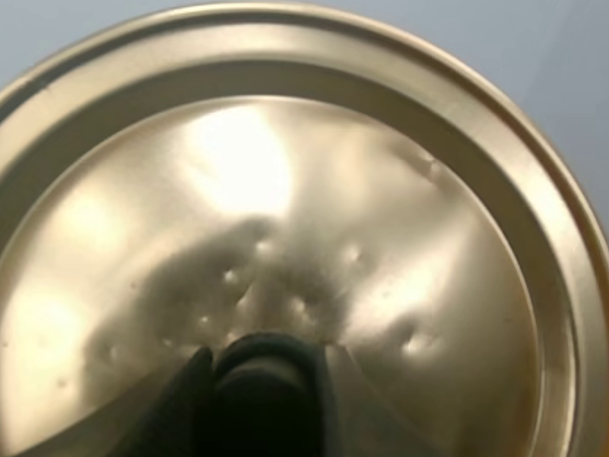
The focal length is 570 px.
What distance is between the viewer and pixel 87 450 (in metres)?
0.076

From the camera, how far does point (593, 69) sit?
0.515 m

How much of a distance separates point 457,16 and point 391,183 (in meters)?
0.356

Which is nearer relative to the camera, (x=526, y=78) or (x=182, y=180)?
(x=182, y=180)

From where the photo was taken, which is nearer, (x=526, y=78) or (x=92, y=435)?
(x=92, y=435)

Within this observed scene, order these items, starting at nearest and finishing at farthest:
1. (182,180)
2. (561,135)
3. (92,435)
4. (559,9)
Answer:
(92,435) < (182,180) < (559,9) < (561,135)

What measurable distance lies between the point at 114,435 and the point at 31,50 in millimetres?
334

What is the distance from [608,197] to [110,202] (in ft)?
1.815

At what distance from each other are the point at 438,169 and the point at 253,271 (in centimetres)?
5.4

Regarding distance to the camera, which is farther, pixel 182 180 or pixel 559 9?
pixel 559 9

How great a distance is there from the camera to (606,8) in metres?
0.500

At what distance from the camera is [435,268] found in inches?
5.72

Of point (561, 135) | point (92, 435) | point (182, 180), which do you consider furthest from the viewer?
point (561, 135)

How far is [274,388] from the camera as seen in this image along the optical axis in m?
0.114

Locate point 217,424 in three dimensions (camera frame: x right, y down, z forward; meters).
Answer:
(-0.017, 0.039, 0.115)

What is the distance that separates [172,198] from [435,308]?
0.073 meters

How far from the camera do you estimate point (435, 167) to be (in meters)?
0.146

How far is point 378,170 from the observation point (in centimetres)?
14.6

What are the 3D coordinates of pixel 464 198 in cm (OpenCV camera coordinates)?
(4.1, -0.8, 14.6)

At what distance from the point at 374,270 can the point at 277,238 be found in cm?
2.6

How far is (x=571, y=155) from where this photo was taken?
0.533m

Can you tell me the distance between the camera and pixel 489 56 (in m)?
0.470

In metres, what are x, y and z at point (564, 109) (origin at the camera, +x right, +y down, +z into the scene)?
(0.240, -0.110, 0.515)
